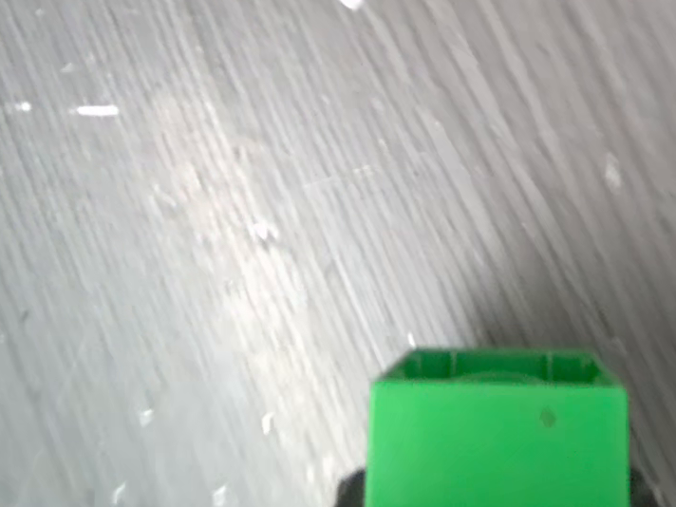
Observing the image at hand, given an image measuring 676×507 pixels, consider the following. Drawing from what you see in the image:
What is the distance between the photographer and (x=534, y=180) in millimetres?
115

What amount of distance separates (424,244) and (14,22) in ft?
0.32

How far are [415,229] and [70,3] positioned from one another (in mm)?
85

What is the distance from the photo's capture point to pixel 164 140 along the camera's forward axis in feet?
0.46

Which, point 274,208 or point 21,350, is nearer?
point 274,208

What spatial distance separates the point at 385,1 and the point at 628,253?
0.211ft

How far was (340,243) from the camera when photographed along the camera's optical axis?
0.428 feet

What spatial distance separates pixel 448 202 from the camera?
0.12 m

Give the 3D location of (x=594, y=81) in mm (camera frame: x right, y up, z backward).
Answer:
(47, 29, -108)

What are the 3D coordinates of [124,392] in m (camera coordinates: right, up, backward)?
(-0.040, -0.025, -0.152)

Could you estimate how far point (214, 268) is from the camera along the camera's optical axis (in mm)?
141

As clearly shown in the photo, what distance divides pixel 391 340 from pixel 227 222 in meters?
0.04

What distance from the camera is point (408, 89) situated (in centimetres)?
12.1

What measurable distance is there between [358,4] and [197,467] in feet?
0.30

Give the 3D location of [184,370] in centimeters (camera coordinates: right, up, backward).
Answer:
(-2.8, -2.0, -14.7)

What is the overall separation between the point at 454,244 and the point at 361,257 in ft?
0.06

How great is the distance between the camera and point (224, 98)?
135 mm

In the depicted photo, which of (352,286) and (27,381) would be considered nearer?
(352,286)

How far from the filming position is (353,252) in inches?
5.11

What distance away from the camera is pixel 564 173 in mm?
112
